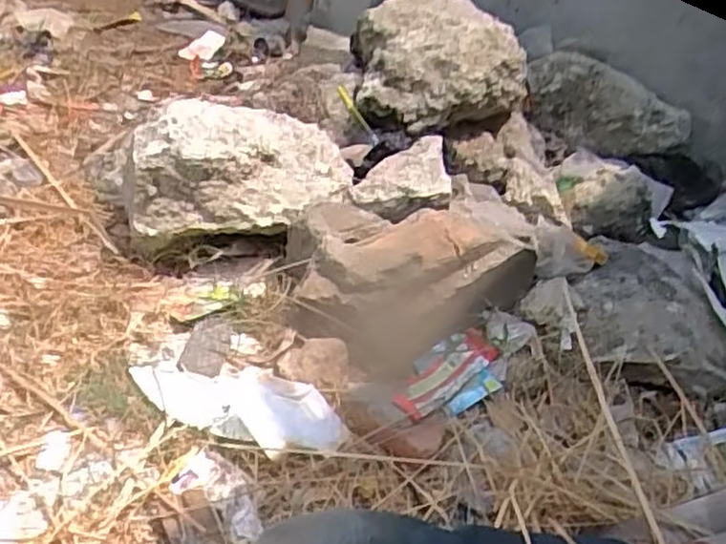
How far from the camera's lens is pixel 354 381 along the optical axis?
38.39 inches

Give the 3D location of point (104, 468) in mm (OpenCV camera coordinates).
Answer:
(-304, 231, 865)

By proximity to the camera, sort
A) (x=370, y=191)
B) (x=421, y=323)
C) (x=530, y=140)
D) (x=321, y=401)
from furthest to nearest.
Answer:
1. (x=530, y=140)
2. (x=370, y=191)
3. (x=421, y=323)
4. (x=321, y=401)

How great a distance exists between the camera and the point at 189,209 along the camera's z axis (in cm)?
108.4

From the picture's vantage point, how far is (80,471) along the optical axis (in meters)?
0.861

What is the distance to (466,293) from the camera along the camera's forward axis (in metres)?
1.042

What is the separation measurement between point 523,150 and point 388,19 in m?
0.377

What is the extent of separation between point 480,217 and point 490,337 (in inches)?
11.38

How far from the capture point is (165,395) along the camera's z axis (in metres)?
0.957

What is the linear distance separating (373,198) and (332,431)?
1.389ft

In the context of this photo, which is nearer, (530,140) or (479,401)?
(479,401)

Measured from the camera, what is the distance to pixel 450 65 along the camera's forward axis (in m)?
1.308

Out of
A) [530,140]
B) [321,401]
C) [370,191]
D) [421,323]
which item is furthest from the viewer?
[530,140]

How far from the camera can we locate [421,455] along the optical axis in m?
0.893

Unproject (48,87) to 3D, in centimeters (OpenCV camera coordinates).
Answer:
(-64.0, -37.6, 149.3)

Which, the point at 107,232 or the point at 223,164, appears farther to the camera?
the point at 107,232

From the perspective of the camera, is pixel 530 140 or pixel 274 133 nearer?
pixel 274 133

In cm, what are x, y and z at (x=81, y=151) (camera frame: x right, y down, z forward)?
(-50.8, -21.8, 132.7)

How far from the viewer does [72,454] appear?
0.879m

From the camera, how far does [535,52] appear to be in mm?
1541

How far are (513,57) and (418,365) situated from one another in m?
0.639

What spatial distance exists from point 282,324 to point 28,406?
34.4cm

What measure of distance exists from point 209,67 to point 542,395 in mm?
1093
